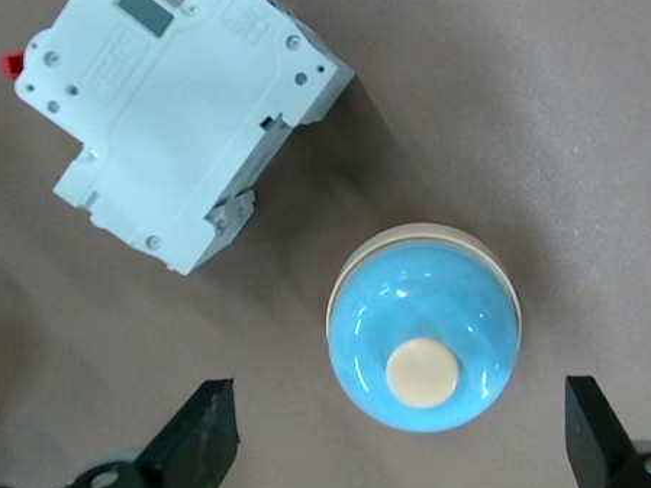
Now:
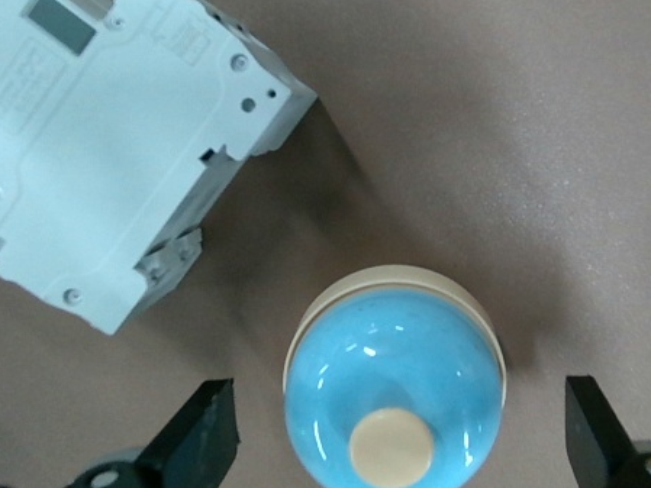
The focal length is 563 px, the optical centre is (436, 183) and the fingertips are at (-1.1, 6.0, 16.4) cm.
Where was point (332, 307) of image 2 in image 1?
[369, 258]
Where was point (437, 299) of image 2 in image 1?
[460, 250]
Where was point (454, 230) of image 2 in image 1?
[475, 193]
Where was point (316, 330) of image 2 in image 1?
[355, 277]
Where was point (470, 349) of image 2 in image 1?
[489, 293]
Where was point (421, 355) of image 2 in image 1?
[447, 296]
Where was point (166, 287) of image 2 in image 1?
[227, 238]
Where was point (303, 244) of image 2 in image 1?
[342, 204]
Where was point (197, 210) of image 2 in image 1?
[253, 172]
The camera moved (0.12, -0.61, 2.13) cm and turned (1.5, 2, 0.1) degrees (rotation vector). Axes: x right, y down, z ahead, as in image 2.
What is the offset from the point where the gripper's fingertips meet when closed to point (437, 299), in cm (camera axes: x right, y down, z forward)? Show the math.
In image 1: (460, 250)
Lens distortion: small
Without the rotation = (460, 250) rotated by (-1.5, -2, -0.1) degrees = (441, 265)
Shift in y = 265 - 299 = -34 px
Pixels from centre = 265 - 183 = 82 px
Depth = (focal length × move down - pixels from centre × move ahead) / shift = (563 × (-0.61) - 82 × 2.13) / (-34) = (-343.43 - 174.66) / (-34) = -518.09 / (-34) = 15.2 cm
Right of the camera = (x - centre x) × depth / focal length = (437 - 436) × 15.2 / 563 = 0.0 cm
Down from the camera = (y - centre y) × depth / focal length = (299 - 183) × 15.2 / 563 = 3.1 cm
From the fingertips = (right, down, depth) - fingertips = (0.0, 3.1, 15.2) - (-1.1, 6.0, 16.4) = (1.1, -2.9, -1.2) cm
Would closing now pinch that exact spot? no
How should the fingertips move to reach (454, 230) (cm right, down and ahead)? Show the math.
In image 1: (475, 193)
Lens distortion: small, but the shift is too small to rely on once the turn is undone
Depth by eye ≈ 16.5 cm
Right of the camera = (x - centre x) × depth / focal length = (454 - 436) × 16.5 / 563 = 0.5 cm
Down from the camera = (y - centre y) × depth / focal length = (230 - 183) × 16.5 / 563 = 1.4 cm
From the fingertips = (right, down, depth) - fingertips = (0.5, 1.4, 16.5) - (-1.1, 6.0, 16.4) = (1.6, -4.6, 0.1) cm
Would closing now pinch that exact spot? no
